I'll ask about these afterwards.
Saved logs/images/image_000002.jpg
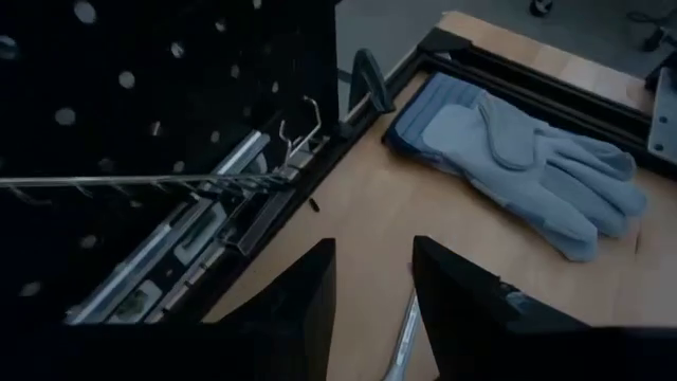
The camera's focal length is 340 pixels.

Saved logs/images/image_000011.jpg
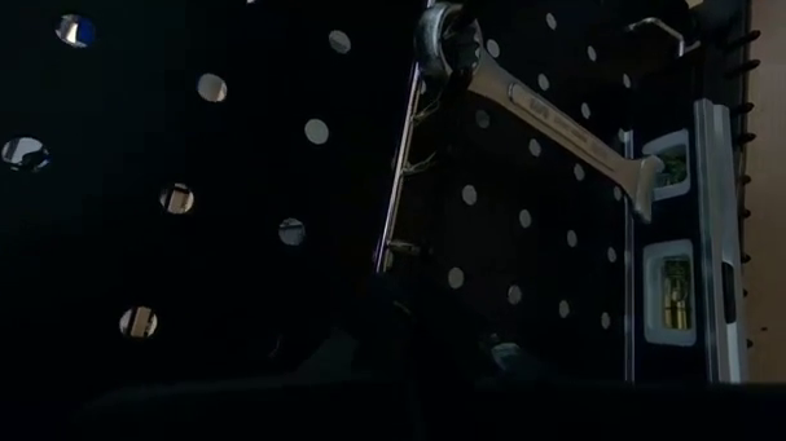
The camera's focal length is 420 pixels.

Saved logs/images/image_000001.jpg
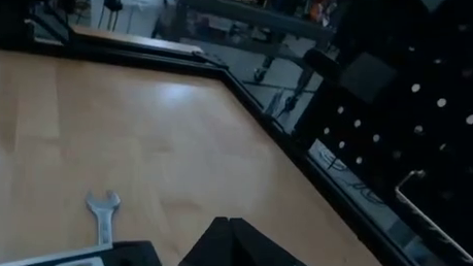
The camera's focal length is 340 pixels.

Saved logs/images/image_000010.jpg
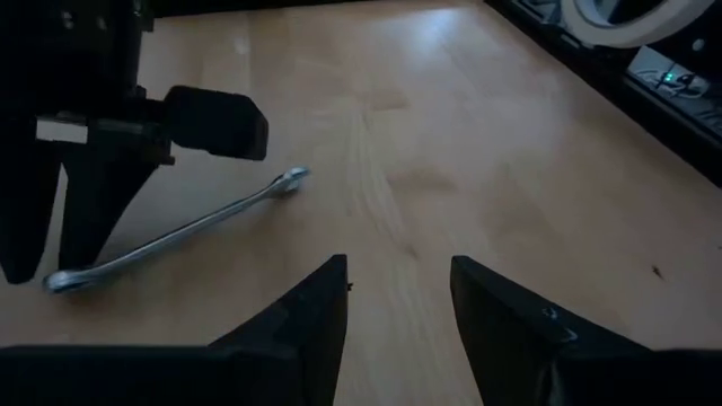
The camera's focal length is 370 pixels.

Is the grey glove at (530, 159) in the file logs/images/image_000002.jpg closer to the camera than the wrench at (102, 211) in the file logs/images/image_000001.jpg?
no

